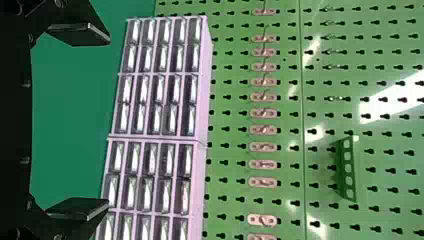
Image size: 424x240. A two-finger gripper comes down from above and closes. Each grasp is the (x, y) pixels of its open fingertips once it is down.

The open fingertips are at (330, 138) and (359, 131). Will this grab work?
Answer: No

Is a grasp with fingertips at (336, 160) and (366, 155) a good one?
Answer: Yes

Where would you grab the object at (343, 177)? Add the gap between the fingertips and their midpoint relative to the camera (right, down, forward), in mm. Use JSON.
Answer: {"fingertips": [[338, 175], [366, 176]], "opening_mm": 67, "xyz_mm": [349, 135, 537]}

